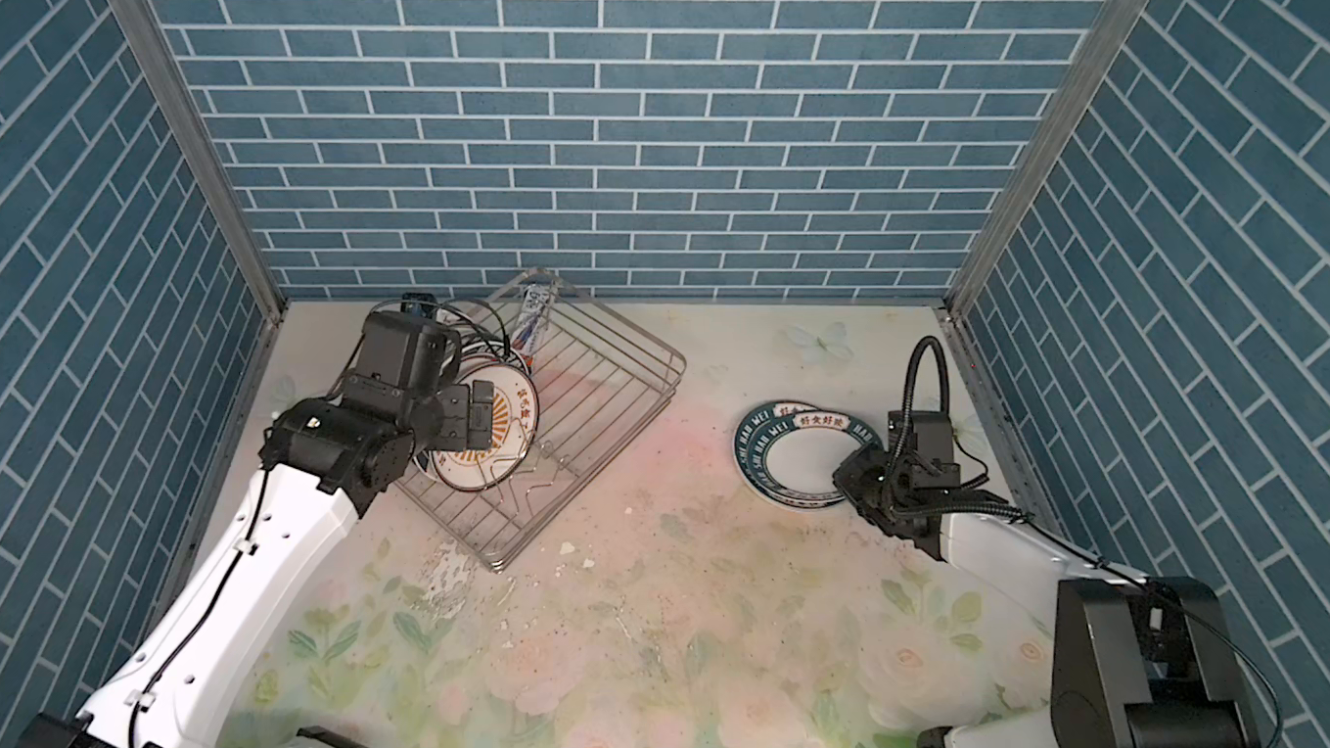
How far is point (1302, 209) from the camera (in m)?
0.669
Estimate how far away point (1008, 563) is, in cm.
57.0
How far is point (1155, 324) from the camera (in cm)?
84.4
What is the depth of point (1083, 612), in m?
0.463
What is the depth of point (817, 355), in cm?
117.7
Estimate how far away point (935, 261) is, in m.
1.215
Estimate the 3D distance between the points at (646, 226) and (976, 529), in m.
0.690
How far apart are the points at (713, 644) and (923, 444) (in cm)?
34.8
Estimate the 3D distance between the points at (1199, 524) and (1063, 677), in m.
0.465
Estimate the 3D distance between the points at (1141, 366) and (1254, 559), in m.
0.241
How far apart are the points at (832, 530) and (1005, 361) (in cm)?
45.2
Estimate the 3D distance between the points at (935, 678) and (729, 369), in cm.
50.7
